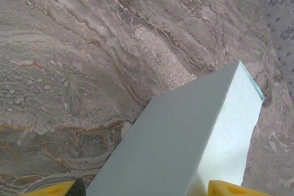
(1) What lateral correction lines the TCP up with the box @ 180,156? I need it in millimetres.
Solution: The lateral shift required before the jaws line up with the box @ 180,156 is 20 mm right.
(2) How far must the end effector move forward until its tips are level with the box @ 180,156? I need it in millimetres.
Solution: Along the gripper's pointing direction, the box @ 180,156 lies ahead of the fingertips by 21 mm.
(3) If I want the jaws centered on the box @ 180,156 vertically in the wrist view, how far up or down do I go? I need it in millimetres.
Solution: In the tool frame, the up-or-down offset from the tool line to the box @ 180,156 is 4 mm up.
